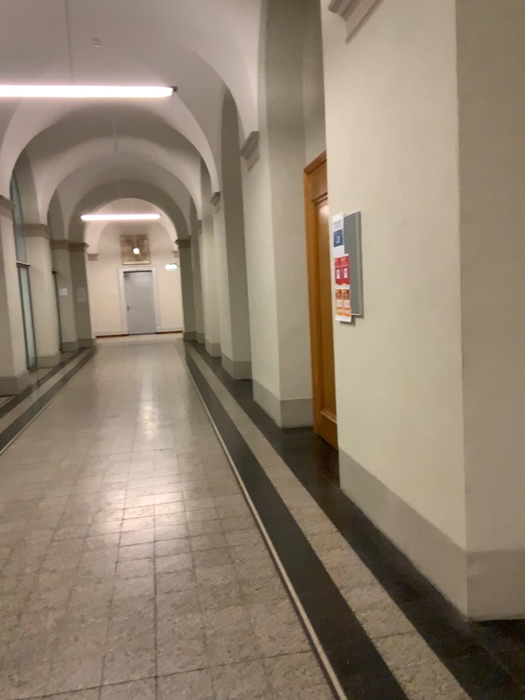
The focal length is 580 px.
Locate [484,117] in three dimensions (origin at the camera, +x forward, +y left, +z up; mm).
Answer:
(2221, -856, 864)

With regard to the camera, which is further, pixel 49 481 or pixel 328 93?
pixel 49 481

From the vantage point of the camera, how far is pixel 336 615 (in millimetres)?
2477

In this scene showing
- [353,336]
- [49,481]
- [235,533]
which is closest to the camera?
[235,533]

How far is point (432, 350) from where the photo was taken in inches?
99.4

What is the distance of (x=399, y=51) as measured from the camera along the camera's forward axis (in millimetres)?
2658

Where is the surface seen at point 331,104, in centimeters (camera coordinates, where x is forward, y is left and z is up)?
(368, -44, 152)

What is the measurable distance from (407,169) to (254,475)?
2.61 m

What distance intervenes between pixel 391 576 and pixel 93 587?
1.45 meters

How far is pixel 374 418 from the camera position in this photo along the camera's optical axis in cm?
328

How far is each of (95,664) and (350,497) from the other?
1.98m

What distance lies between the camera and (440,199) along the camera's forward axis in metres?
2.37

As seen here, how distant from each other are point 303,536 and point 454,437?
127 cm

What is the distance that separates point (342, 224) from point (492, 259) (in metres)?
1.45

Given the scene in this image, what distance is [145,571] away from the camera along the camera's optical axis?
2957 millimetres

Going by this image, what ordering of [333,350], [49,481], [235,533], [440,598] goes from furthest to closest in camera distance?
[49,481], [333,350], [235,533], [440,598]

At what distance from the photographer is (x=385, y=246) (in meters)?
2.96

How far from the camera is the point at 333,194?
3680 mm

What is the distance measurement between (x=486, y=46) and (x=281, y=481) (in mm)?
3027

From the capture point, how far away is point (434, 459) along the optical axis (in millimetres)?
2578

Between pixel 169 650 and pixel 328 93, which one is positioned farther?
pixel 328 93

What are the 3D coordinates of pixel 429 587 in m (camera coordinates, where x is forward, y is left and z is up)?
(2.63, -0.76, -1.12)

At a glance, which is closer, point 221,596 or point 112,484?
point 221,596
